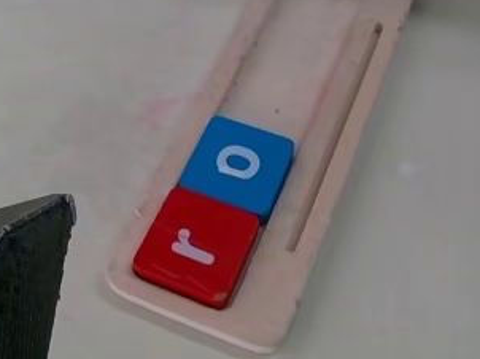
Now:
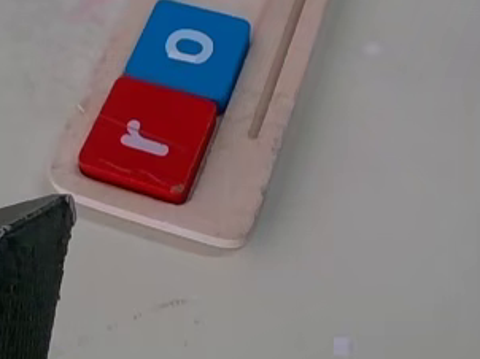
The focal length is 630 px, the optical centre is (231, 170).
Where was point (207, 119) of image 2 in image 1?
[250, 232]
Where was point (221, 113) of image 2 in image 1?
[263, 226]
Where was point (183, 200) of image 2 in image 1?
[224, 307]
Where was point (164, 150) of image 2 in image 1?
[210, 258]
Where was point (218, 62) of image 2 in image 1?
[263, 178]
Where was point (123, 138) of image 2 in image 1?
[174, 246]
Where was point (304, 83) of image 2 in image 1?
[341, 200]
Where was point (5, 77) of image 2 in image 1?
[72, 178]
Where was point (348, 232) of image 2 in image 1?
[375, 346]
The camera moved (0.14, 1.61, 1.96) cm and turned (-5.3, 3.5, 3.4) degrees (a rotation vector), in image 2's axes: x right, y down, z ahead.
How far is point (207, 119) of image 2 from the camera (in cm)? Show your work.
In image 1: (250, 232)
Lens distortion: small
Corrected for the turn = (250, 232) rotated by (5.3, -3.5, -3.4) degrees = (213, 173)
Disparity in y = 173 - 119 = 54 px
Pixels from centre = 173 - 170 = 3 px
Depth = (focal length * move down - pixels from centre * move ahead) / disparity = (630 * 1.61 - 3 * 1.96) / 54 = (1014.3 - 5.88) / 54 = 1008.42 / 54 = 18.7 cm
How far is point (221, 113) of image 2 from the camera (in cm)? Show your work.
In image 1: (263, 226)
Lens distortion: small
Corrected for the turn = (263, 226) rotated by (5.3, -3.5, -3.4) degrees = (226, 167)
Disparity in y = 167 - 113 = 54 px
Pixels from centre = 167 - 170 = -3 px
Depth = (focal length * move down - pixels from centre * move ahead) / disparity = (630 * 1.61 - (-3) * 1.96) / 54 = (1014.3 - (-5.88)) / 54 = 1020.18 / 54 = 18.9 cm
